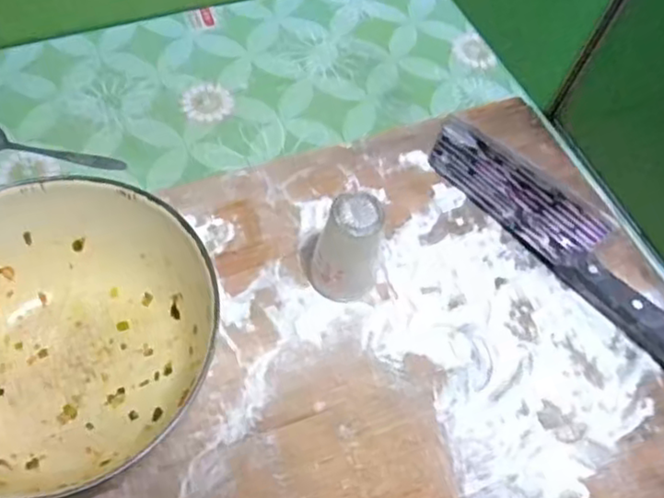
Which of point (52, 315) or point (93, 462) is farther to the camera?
point (52, 315)

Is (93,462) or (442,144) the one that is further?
(442,144)

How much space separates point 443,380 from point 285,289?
13.4 cm

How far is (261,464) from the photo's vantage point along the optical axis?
0.43 m

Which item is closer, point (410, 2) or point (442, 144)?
point (442, 144)

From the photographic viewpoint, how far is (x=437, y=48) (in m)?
0.69

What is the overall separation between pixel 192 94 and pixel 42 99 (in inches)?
5.56

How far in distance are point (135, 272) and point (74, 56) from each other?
0.29 meters

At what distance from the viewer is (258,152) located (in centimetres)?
59.0

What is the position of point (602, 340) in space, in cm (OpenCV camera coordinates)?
(20.4, 6.8, 51.3)

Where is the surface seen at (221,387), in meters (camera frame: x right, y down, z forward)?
(-0.078, 0.097, 0.456)

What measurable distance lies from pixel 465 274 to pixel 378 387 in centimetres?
12.0

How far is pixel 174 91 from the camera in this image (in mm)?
621

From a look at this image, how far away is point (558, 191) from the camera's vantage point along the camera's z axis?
1.885 feet

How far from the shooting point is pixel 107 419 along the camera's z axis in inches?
17.11

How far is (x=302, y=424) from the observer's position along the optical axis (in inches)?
17.81

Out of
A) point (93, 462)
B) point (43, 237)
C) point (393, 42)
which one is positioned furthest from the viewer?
point (393, 42)

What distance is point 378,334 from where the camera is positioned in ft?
1.61

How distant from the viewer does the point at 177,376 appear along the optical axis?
44.6 centimetres

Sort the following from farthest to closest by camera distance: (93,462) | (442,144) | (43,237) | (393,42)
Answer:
(393,42) → (442,144) → (43,237) → (93,462)

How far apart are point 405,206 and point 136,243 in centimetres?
22.6

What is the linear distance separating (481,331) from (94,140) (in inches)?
14.70

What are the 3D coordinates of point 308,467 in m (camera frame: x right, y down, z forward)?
(-0.016, 0.144, 0.439)
